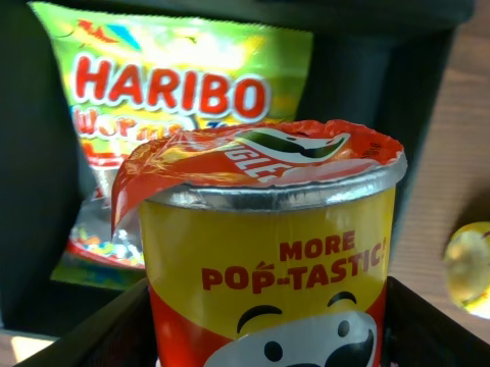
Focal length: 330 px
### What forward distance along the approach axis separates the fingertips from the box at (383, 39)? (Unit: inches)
5 inches

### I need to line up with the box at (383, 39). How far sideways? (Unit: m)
right by 0.06 metres

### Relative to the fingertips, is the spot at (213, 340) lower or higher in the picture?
lower

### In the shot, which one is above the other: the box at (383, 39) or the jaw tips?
the box at (383, 39)

